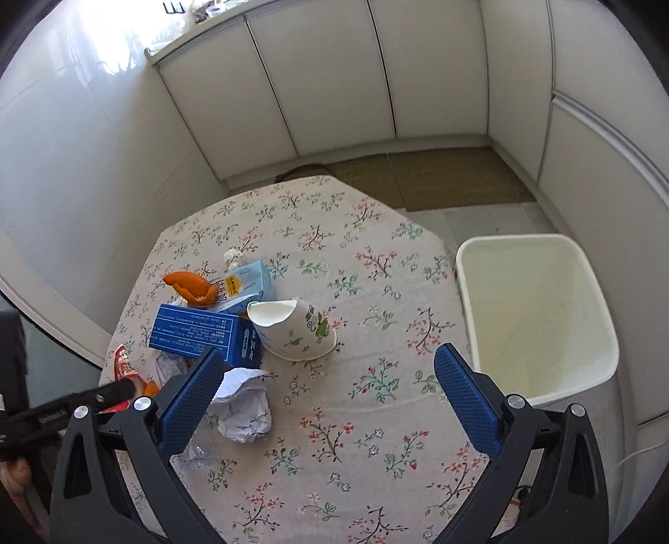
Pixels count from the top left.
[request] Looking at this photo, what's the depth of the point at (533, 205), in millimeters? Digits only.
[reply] 634
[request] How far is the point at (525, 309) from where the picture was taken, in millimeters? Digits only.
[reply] 338
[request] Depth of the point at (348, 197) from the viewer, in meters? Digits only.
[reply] 0.429
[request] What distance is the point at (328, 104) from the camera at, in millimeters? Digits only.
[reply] 782
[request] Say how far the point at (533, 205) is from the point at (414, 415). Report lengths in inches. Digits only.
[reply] 32.3
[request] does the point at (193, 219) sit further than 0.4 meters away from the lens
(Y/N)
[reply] Y
